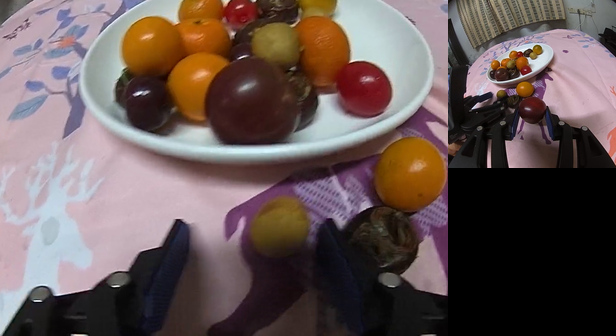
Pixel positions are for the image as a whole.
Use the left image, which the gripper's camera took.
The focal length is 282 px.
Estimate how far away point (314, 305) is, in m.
0.103
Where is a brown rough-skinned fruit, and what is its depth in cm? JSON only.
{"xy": [387, 239], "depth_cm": 10.3}
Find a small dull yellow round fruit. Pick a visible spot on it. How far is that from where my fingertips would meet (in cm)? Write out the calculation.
Where the fingertips would meet: at (252, 229), depth ≈ 13.1 cm
Small dull yellow round fruit: at (280, 226), depth ≈ 10.6 cm
Ahead = object depth − fingertip depth = 10.6 − 13.1 = -2.5 cm
Right of the fingertips ≈ 1.1 cm
Down from the fingertips ≈ -0.8 cm
Total distance = √(ahead² + right² + down²) = √((-2.5)² + 1.1² + (-0.8)²) = 2.8 cm
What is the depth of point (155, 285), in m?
0.076
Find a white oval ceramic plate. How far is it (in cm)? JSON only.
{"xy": [403, 37], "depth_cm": 18.5}
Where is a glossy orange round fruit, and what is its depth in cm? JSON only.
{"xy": [410, 174], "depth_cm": 10.6}
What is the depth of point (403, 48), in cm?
18.1
